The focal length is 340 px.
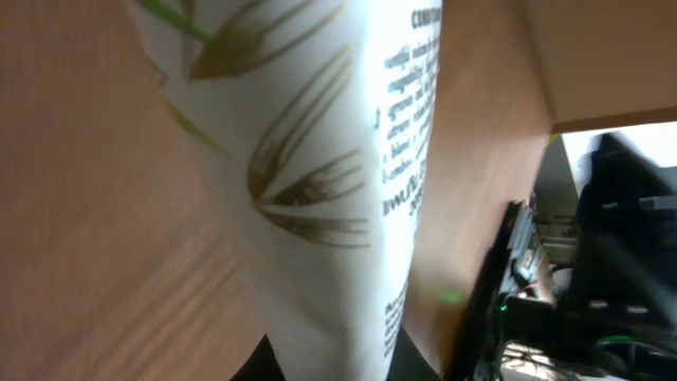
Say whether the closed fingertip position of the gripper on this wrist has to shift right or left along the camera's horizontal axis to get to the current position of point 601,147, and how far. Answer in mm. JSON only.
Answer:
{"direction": "right", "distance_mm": 219}

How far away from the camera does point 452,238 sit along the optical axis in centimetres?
43.9

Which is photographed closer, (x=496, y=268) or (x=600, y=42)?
(x=496, y=268)

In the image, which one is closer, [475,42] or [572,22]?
[475,42]

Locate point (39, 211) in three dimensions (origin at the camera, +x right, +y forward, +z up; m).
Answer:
(-0.148, 0.168, -0.010)

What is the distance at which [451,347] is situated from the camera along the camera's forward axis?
43.1 centimetres

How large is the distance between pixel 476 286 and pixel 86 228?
0.458 metres

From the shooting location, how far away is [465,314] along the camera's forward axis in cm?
45.8

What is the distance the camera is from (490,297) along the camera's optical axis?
463 millimetres

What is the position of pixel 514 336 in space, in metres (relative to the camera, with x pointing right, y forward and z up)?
(0.222, 0.432, -0.184)

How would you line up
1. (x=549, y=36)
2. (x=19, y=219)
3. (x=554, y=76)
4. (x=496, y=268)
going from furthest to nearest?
(x=554, y=76)
(x=549, y=36)
(x=496, y=268)
(x=19, y=219)

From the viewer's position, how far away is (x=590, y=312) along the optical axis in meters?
0.261

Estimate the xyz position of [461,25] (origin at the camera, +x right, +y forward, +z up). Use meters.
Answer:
(0.170, 0.477, 0.232)

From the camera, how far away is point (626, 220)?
0.933 ft

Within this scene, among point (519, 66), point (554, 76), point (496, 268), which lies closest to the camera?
point (496, 268)

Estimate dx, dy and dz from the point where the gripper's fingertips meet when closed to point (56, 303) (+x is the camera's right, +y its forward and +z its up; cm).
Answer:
(-14.2, 7.6, -2.3)

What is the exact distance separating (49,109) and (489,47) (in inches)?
22.17

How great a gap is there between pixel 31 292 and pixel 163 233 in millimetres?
64

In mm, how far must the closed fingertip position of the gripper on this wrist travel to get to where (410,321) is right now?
308

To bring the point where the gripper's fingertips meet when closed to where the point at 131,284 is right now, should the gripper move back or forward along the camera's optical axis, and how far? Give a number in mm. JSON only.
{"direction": "forward", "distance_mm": 99}

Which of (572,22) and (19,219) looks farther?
(572,22)

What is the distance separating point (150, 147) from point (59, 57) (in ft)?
0.198

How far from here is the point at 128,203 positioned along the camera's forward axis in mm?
194

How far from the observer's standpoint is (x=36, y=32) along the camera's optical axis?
0.169m

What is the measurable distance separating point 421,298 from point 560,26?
0.613 meters

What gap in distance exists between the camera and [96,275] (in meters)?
0.183

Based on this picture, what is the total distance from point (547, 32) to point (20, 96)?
80.7 centimetres
